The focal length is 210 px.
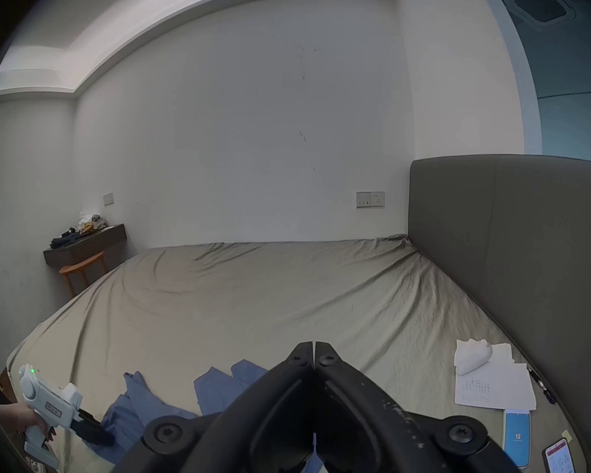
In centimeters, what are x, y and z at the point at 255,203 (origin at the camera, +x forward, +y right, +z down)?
(132.8, -25.8, -20.9)

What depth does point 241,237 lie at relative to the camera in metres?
1.40

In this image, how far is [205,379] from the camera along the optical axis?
40.1cm

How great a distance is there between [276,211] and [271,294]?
2.214 ft

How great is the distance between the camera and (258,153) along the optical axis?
1.24 metres

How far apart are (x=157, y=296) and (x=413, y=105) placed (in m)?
1.71

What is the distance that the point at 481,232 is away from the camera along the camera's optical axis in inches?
19.59

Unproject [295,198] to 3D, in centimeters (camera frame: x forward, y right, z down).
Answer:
(128.8, -0.1, -23.6)

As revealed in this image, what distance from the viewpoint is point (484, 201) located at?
472 millimetres

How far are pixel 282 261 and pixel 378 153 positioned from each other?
2.757ft

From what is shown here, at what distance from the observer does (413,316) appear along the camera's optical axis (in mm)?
541

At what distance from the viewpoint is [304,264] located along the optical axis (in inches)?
39.48

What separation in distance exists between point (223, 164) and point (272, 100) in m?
0.50

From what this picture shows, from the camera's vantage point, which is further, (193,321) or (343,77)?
(343,77)

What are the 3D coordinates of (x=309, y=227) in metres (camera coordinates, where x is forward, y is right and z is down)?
(1.328, 0.085, -0.059)

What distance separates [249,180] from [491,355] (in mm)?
1401

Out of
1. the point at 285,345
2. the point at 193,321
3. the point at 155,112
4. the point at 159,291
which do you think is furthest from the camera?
the point at 155,112

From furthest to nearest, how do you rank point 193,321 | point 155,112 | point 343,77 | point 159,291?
point 155,112 → point 343,77 → point 159,291 → point 193,321

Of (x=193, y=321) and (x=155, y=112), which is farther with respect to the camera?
(x=155, y=112)

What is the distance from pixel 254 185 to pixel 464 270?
1200 millimetres

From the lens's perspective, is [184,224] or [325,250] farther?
[184,224]

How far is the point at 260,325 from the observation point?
0.59 metres

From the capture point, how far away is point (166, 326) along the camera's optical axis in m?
0.59
